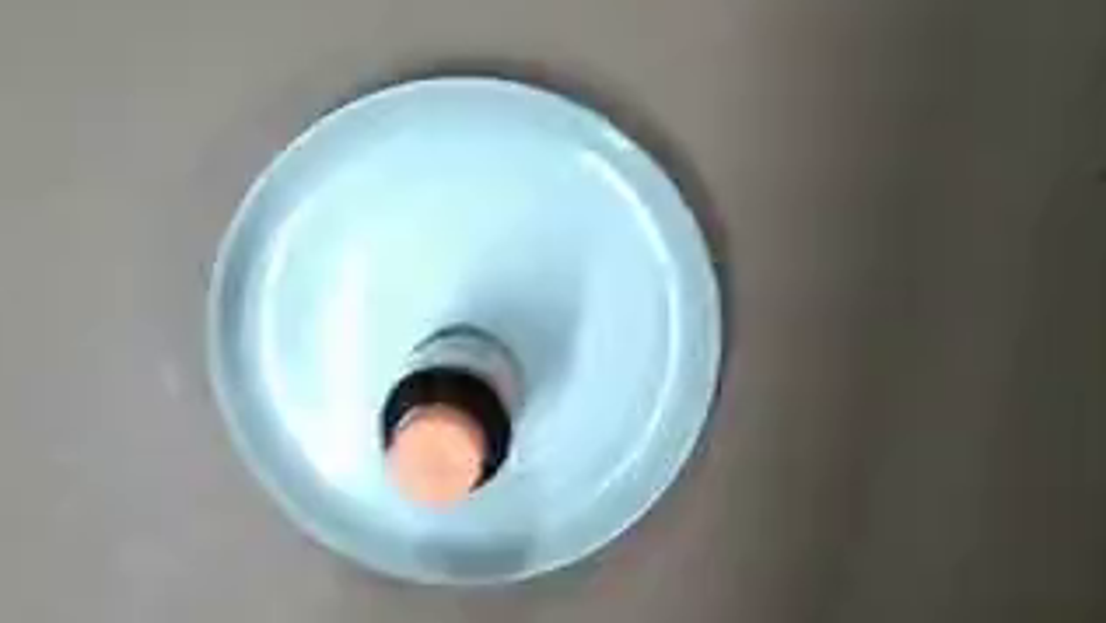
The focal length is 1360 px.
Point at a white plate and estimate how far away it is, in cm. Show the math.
Position in the image: (481, 204)
Opposite edges: (211, 330), (719, 330)
Apparent size = 719 - 211 = 508 px
Real size ≈ 18.5 cm
Depth = focal length · real size / apparent size = 1360 · 18.5 / 508 = 49.5 cm
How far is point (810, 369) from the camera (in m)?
0.51
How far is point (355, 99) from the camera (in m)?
0.49
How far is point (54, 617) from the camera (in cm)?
55.8
